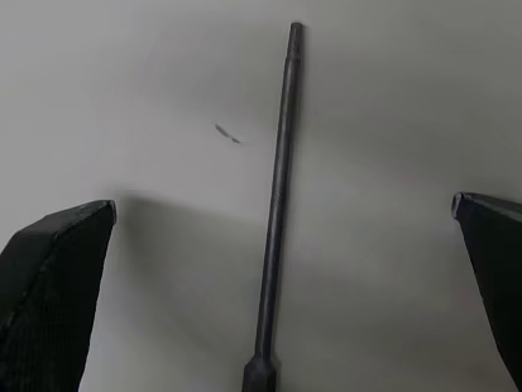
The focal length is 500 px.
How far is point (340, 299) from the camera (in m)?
0.108
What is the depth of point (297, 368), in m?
0.108
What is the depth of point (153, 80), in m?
0.115
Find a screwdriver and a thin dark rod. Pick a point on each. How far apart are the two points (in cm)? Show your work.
Screwdriver: pixel (259, 385), depth ≈ 10.6 cm
Thin dark rod: pixel (287, 115), depth ≈ 11.1 cm
Offset in the image plane ≈ 5.8 cm
Depth offset = 11.1 − 10.6 = 0.5 cm
Distance = √(offset in the image plane² + depth offset²) = √(5.8² + 0.5²) = 5.8 cm
